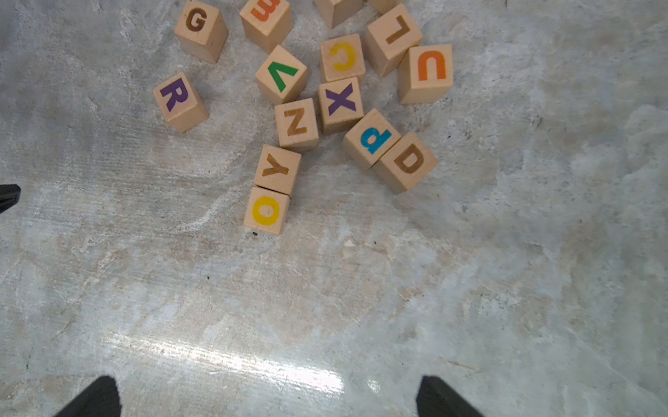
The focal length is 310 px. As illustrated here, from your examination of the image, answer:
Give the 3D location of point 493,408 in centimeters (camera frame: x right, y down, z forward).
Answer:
(11.9, 14.4, 26.7)

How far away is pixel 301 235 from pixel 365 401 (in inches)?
5.31

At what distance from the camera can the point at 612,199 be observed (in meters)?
0.28

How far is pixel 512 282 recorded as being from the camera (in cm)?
27.4

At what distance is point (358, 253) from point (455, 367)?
0.363 feet

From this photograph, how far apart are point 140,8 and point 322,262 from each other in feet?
0.89

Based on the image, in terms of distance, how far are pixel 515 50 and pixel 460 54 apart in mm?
41

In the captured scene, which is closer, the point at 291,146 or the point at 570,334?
the point at 291,146

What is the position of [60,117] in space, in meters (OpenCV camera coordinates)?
(-0.254, -0.079, 0.251)

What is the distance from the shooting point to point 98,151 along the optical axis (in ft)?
0.83

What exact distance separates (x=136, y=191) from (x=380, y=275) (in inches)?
8.71

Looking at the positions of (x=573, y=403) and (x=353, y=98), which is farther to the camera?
(x=573, y=403)

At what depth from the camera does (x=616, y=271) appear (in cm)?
28.0

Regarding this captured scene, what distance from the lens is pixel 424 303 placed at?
26.8 cm

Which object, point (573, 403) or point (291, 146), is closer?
point (291, 146)

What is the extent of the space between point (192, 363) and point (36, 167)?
22.2 centimetres

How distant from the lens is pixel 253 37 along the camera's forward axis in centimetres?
25.7

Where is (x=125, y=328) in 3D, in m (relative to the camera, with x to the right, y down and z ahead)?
(-0.183, 0.098, 0.246)

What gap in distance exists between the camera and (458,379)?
0.874 ft

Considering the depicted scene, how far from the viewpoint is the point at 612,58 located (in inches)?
11.40

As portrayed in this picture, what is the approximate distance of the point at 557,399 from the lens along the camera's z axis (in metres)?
0.27
